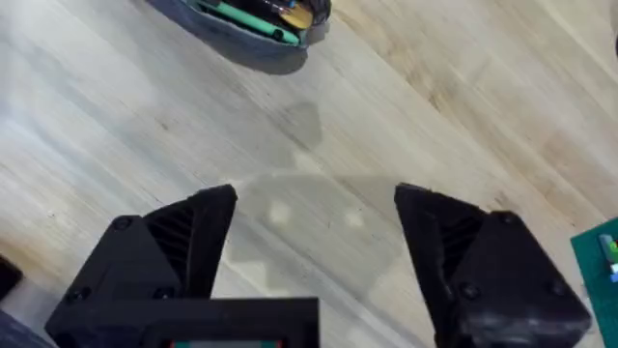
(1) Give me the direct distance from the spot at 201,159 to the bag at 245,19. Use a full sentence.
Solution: In the real scene, the spot at 201,159 and the bag at 245,19 are separated by 14.7 cm, point to point.
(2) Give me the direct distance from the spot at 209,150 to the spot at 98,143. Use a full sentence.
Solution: In the real scene, the spot at 209,150 and the spot at 98,143 are separated by 10.9 cm, point to point.
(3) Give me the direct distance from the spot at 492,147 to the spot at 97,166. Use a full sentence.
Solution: In the real scene, the spot at 492,147 and the spot at 97,166 are separated by 43.3 cm, point to point.
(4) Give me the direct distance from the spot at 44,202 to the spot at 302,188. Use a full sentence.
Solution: In the real scene, the spot at 44,202 and the spot at 302,188 are separated by 25.7 cm, point to point.
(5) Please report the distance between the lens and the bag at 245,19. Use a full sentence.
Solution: The estimated depth of the bag at 245,19 from the camera is 33.8 cm.
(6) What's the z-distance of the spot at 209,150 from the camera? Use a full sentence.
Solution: In camera coordinates, the spot at 209,150 has a depth of 37.0 cm.
